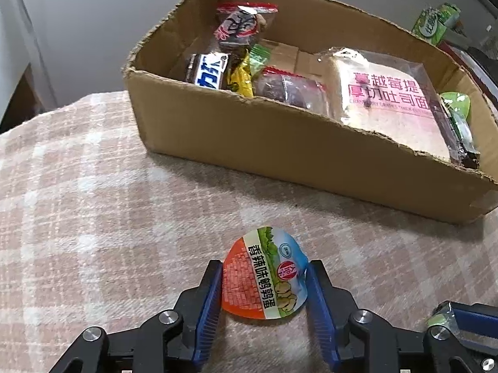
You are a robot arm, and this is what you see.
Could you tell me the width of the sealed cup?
3.7 cm

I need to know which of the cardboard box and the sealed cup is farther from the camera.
The cardboard box

